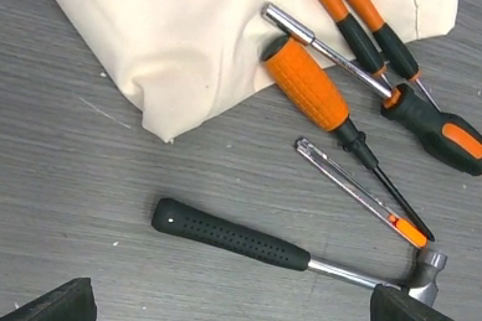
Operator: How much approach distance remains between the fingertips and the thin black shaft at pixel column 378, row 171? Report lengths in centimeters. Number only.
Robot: 16.6
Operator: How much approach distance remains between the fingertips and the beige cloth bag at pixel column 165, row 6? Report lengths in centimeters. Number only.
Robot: 18.1
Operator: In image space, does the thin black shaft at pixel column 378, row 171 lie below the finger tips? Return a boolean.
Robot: False
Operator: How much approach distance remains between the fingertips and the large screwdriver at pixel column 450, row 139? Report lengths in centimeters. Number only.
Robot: 17.7
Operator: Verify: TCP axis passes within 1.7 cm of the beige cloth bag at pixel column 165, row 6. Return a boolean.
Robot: False
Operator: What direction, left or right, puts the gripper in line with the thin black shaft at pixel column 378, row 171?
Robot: right
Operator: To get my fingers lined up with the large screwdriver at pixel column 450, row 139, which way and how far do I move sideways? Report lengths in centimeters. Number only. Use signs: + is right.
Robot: +14.5
